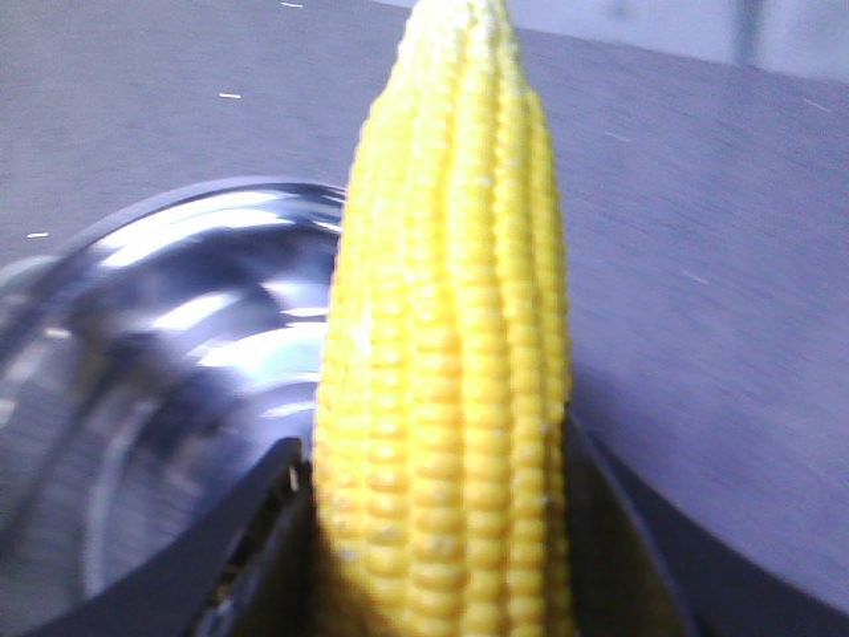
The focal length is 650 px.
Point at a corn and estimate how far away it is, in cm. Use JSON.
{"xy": [443, 390], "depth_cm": 9.0}
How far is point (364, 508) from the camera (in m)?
0.09
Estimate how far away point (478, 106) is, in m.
0.11
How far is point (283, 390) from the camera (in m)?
0.33
